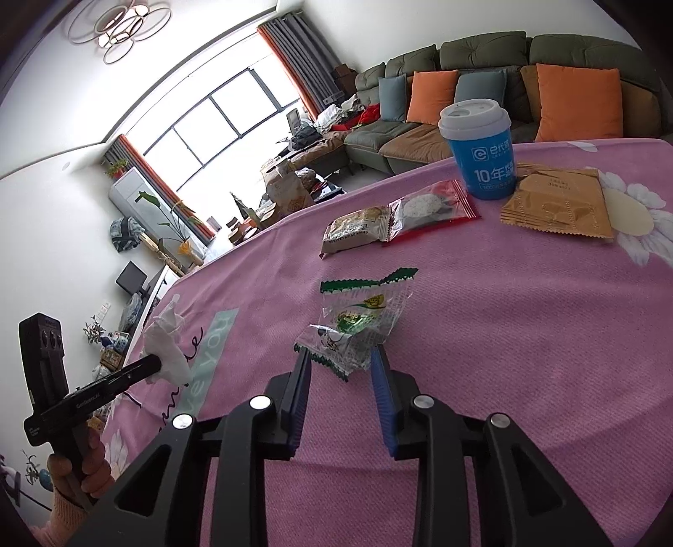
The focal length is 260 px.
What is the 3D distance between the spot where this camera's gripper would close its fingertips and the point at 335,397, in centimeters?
2.3

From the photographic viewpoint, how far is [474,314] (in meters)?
0.125

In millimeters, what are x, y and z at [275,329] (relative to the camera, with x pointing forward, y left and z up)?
(199, 50, -31)

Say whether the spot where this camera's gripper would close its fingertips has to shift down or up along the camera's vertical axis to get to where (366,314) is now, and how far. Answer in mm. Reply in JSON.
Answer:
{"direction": "up", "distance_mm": 24}

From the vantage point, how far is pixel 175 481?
0.130ft

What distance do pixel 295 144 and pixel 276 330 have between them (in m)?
2.894

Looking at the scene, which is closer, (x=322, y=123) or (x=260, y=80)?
(x=322, y=123)

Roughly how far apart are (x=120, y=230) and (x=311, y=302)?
3.314m

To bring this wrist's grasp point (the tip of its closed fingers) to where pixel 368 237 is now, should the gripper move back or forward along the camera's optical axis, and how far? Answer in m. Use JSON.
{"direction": "forward", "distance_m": 0.077}

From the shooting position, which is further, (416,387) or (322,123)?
(322,123)

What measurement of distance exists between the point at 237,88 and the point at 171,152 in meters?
1.685

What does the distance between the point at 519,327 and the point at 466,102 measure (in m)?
0.173

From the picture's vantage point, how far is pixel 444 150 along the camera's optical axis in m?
0.920

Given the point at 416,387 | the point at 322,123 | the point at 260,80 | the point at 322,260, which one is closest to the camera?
the point at 416,387

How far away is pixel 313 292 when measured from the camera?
203 millimetres

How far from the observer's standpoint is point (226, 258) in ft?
1.167

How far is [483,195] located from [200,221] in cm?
377.1

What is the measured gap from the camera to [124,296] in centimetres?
201.1

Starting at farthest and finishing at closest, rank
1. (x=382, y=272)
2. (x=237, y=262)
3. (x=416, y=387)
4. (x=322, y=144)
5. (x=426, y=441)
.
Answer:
(x=322, y=144) → (x=237, y=262) → (x=382, y=272) → (x=416, y=387) → (x=426, y=441)

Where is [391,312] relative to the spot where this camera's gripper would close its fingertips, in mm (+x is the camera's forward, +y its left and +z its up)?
(8, -27, 25)

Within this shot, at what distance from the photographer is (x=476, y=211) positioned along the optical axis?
0.562ft

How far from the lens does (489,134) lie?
0.424ft

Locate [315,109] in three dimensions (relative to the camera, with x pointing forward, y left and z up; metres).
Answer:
(2.824, 0.307, 2.425)

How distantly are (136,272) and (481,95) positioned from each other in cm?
335.6

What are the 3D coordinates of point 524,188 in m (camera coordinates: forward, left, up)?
(0.137, -0.132, 0.073)

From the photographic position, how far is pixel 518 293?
0.116m

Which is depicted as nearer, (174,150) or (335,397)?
(335,397)
